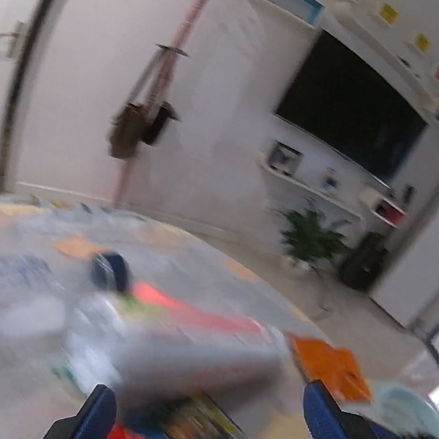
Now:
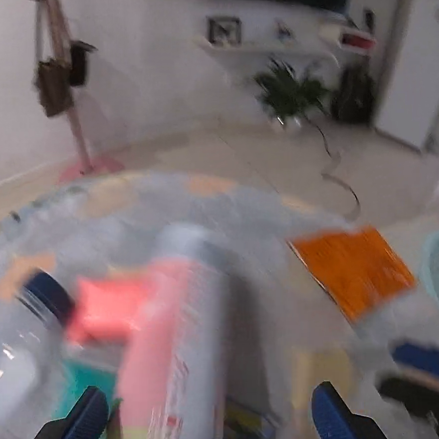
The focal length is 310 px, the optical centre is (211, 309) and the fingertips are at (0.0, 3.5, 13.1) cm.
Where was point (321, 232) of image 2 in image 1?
[312, 337]
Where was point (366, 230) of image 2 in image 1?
[344, 350]
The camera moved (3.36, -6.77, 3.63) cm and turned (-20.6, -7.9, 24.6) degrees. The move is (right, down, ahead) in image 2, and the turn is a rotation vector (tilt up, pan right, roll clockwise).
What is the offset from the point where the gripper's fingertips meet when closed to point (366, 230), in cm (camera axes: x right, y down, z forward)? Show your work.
Same point in image 1: (344, 350)
Lens distortion: too large to triangulate
Depth by eye ≈ 25.5 cm
Right of the camera ≈ 14.4 cm
Down from the camera ≈ -7.3 cm
Offset = (right, down, depth) − fingertips = (14.4, -7.3, 25.5) − (0.0, 3.5, 13.1) = (14.4, -10.8, 12.4) cm
Would closing now pinch that exact spot? no
